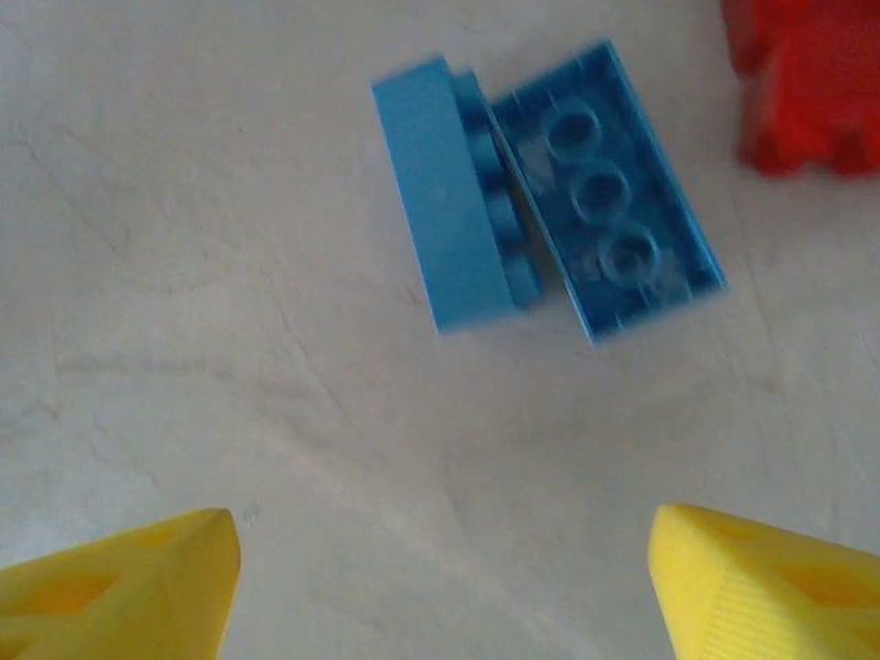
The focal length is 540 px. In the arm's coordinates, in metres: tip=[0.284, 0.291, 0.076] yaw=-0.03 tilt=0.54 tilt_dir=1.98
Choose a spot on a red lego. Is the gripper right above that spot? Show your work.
Red lego: pixel (805, 55)
Where the gripper would land: (497, 460)
Error right in the picture ≈ 0.067 m
Error up in the picture ≈ 0.088 m
Picture right, in the arm's axes = (cos(yaw), sin(yaw)) = (cos(-0.03), sin(-0.03)) = (1.000, -0.030)
Picture up, in the arm's axes = (-sin(yaw), cos(yaw)) = (0.030, 1.000)
Move = error right * picture right + error up * picture up = 0.067 * (1.000, -0.030) + 0.088 * (0.030, 1.000) = (0.070, 0.086) m
Goal = tip + move = (0.284, 0.291) + (0.070, 0.086) = (0.354, 0.377) m
Length of the move = sqrt(0.070^2 + 0.086^2) = 0.111 m
Lined up (within 0.02 m)? 0.111 >= 0.02, so no
